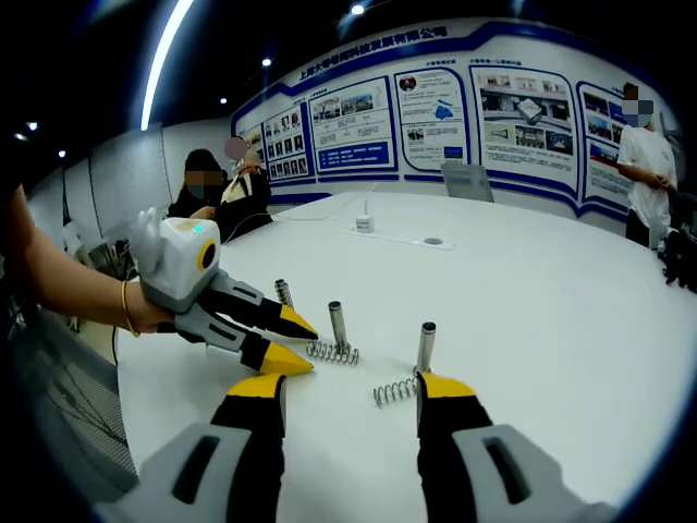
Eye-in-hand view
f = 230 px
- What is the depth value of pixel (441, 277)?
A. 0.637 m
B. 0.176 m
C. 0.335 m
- C. 0.335 m
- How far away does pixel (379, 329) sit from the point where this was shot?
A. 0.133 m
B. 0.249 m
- B. 0.249 m
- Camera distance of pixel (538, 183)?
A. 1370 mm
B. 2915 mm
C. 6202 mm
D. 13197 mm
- A. 1370 mm
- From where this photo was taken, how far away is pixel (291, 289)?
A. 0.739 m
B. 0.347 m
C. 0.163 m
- B. 0.347 m
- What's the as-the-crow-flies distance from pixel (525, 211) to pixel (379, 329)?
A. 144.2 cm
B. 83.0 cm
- B. 83.0 cm
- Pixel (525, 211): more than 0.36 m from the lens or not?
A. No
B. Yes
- B. Yes
